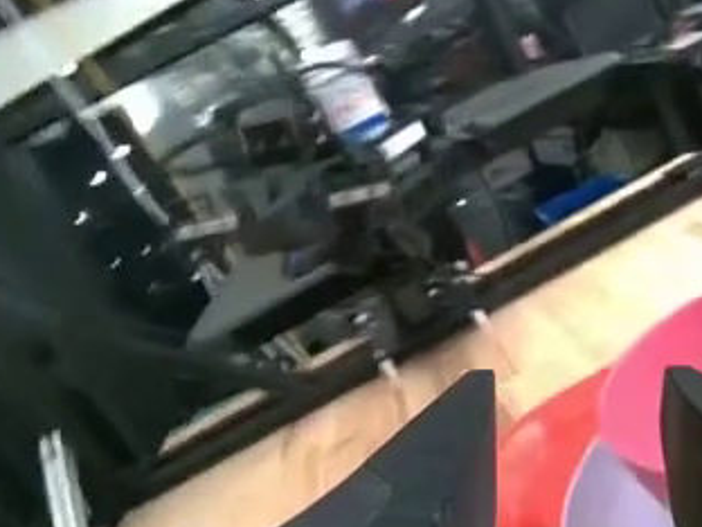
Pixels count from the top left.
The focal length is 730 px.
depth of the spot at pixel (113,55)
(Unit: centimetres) 441.3 cm
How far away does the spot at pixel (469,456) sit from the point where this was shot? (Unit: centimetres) 7.4 cm
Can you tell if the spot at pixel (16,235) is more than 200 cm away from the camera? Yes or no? yes
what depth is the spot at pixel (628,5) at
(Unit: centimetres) 393.6 cm
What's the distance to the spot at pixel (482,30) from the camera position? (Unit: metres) 1.748 m
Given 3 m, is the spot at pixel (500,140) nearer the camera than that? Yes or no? yes
